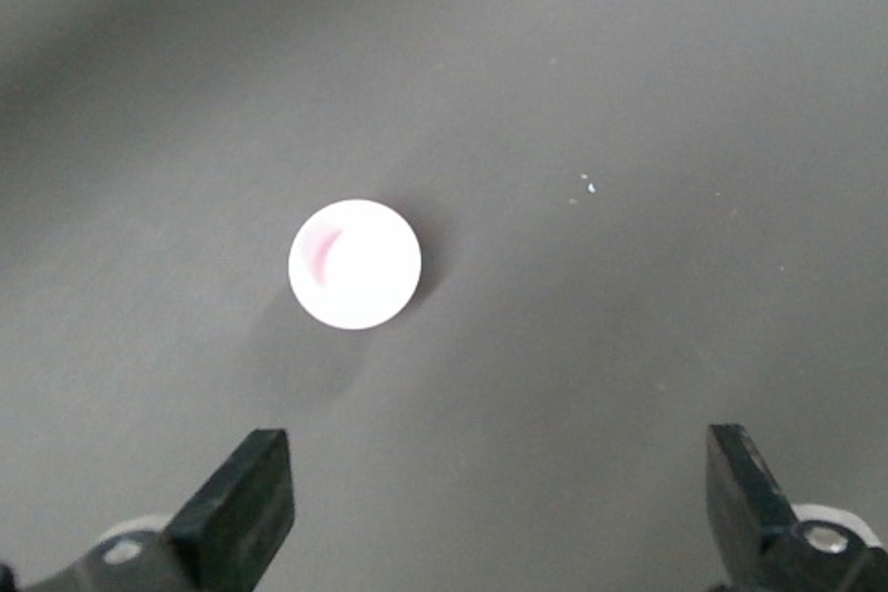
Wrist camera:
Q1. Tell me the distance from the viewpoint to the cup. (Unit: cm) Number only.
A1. 49.7

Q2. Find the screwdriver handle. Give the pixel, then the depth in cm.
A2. screwdriver handle not found

